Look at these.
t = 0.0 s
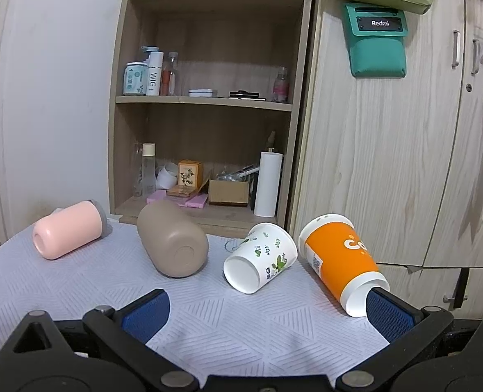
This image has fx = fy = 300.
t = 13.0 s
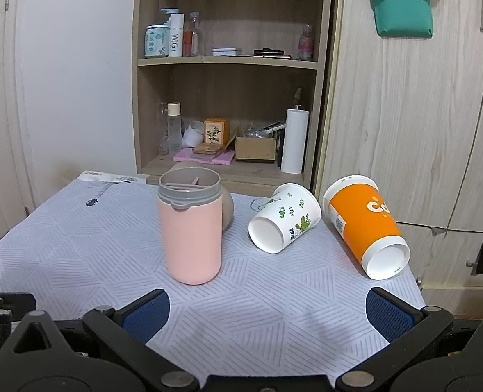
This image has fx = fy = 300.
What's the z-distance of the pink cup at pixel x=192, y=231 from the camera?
about 28.0 cm
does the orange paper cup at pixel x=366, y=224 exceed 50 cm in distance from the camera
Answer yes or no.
no
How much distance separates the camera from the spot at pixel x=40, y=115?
about 120.3 cm
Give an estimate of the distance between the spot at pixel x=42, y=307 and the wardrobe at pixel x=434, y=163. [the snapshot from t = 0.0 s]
about 81.2 cm
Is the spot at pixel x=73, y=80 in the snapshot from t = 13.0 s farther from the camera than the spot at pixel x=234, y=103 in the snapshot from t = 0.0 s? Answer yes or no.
yes
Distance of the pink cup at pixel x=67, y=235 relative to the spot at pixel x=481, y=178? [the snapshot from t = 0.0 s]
about 92.4 cm
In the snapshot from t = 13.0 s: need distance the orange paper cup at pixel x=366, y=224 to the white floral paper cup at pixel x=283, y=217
about 10.1 cm
